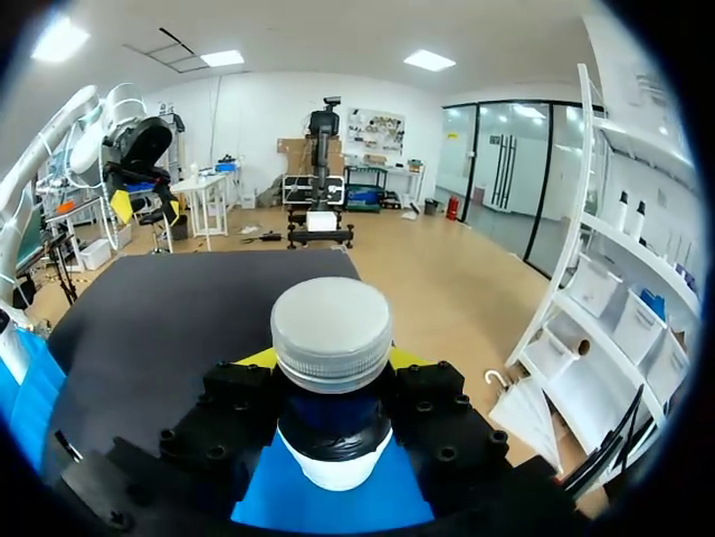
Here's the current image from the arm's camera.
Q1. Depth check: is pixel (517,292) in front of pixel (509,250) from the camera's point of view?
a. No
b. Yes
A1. b

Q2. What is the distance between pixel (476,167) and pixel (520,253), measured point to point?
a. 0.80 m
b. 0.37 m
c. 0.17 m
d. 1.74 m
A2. d

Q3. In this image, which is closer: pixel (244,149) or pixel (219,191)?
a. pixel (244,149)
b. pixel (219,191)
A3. b

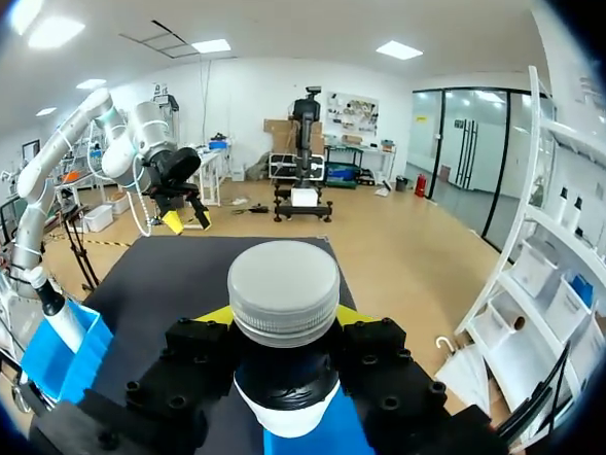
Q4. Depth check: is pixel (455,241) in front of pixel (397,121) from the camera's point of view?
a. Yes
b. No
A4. a

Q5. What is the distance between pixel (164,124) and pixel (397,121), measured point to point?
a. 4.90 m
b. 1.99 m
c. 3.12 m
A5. a

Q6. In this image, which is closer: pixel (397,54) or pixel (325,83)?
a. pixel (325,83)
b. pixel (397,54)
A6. b

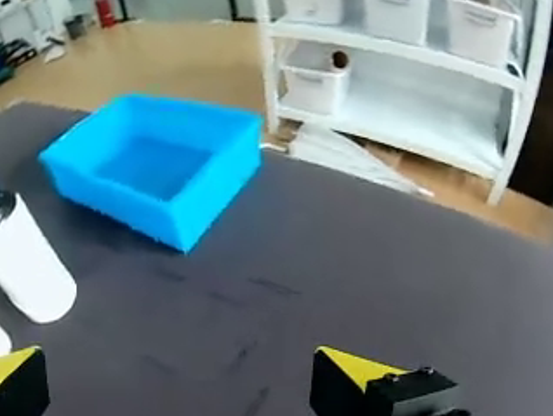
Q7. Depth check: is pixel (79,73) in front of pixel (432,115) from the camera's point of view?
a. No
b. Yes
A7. a

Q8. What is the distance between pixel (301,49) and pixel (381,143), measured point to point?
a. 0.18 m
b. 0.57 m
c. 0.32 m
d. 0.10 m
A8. b

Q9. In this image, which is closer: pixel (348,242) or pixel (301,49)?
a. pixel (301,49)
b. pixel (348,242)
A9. b

